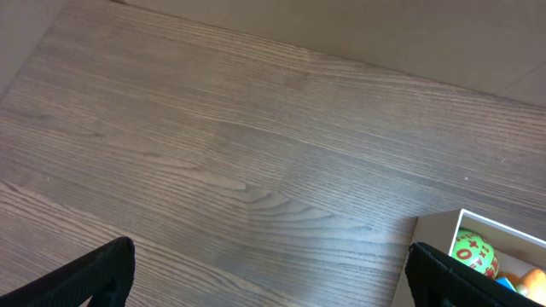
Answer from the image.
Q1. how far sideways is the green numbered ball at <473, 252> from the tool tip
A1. Right: 22.3 cm.

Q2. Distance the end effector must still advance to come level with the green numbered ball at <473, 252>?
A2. Around 15.7 cm.

